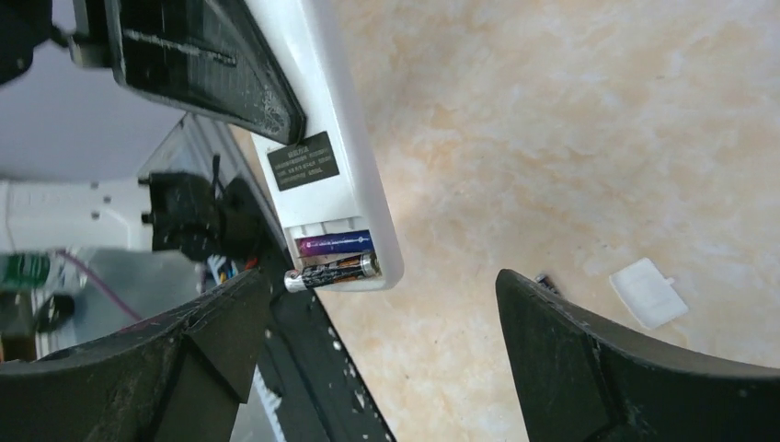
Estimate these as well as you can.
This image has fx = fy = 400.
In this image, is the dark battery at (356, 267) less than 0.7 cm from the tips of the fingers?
no
